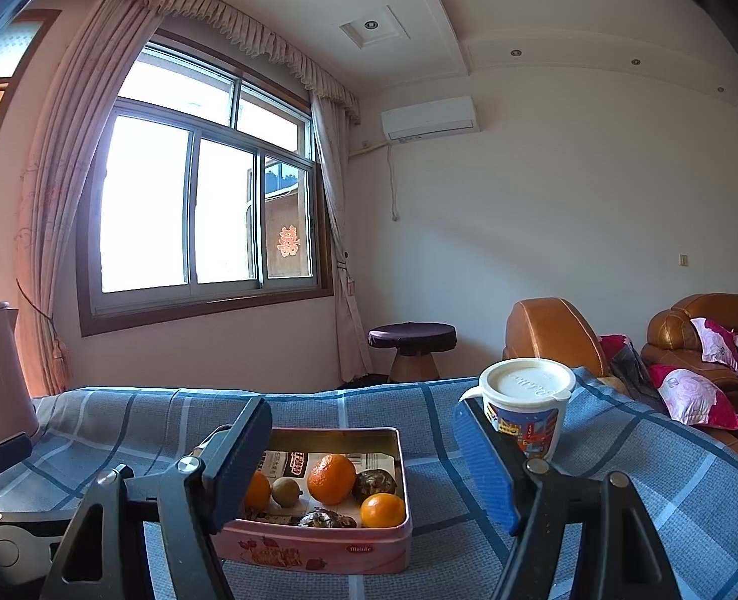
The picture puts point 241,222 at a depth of 1.74m.
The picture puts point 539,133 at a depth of 1.96m.
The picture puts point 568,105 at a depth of 1.81m.
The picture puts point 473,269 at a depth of 2.31m.
